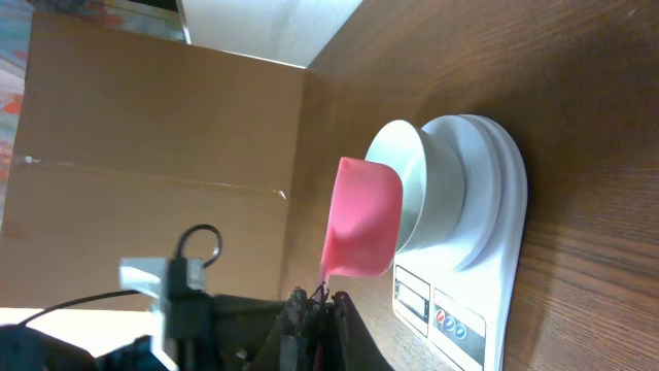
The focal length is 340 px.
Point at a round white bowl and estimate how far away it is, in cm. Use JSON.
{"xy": [422, 159], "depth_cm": 24.7}
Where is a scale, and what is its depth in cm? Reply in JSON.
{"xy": [454, 276], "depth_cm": 28.9}
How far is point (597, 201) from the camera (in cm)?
20.9
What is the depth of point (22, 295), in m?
0.91
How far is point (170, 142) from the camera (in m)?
0.99
